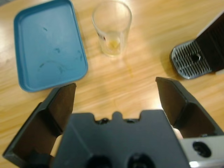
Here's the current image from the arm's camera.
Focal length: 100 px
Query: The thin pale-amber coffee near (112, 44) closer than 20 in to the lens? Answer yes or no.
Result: Yes.
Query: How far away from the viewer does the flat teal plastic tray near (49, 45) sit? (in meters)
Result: Approximately 0.266 m.
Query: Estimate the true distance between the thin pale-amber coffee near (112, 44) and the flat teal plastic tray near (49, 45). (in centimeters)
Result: Approximately 17.7 cm.
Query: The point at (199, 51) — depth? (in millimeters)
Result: Approximately 231 mm.
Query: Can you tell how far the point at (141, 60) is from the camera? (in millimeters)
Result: Approximately 257 mm.
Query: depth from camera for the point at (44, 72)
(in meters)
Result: Approximately 0.256 m.
